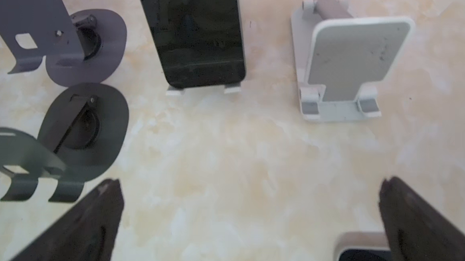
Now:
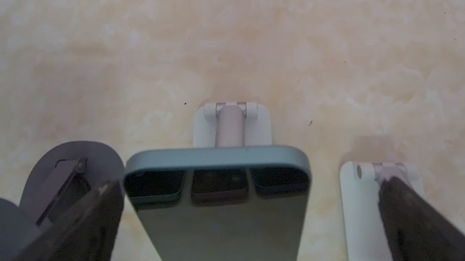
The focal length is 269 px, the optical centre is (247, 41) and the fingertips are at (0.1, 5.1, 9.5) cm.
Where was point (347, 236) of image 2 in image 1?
[295, 57]
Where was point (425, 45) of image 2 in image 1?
out of view
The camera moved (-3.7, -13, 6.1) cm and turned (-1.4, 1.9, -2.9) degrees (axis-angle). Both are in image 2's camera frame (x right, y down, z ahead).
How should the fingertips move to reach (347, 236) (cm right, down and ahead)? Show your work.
Same point in image 1: (295, 57)
Lens distortion: small
Corrected for the turn = (295, 57) rotated by (1.4, -1.9, 2.9) degrees = (285, 53)
Parallax in y = 53 - 236 = -183 px
Pixels from centre = 53 - 41 = 12 px
Depth = (focal length * move down - pixels from centre * move ahead) / parallax = (269 * (-13) - 12 * 6.1) / (-183) = (-3497 - 73.2) / (-183) = -3570.2 / (-183) = 19.5 cm
Right of the camera ~ 7.2 cm
Down from the camera ~ 13.2 cm
From the fingertips = (right, down, depth) - fingertips = (7.2, 13.2, 19.5) - (0.1, 5.1, 9.5) = (7.1, 8.1, 10.0) cm
Between the fingers? no
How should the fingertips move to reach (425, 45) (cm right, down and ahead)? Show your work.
Same point in image 1: out of view, so can't triangulate
Estimated depth ~ 26.6 cm
Right of the camera = (x - centre x) * depth / focal length = (425 - 247) * 26.6 / 269 = 17.6 cm
Down from the camera = (y - centre y) * depth / focal length = (45 - 41) * 26.6 / 269 = 0.4 cm
From the fingertips = (right, down, depth) - fingertips = (17.6, 0.4, 26.6) - (0.1, 5.1, 9.5) = (17.5, -4.7, 17.1) cm
Between the fingers? no
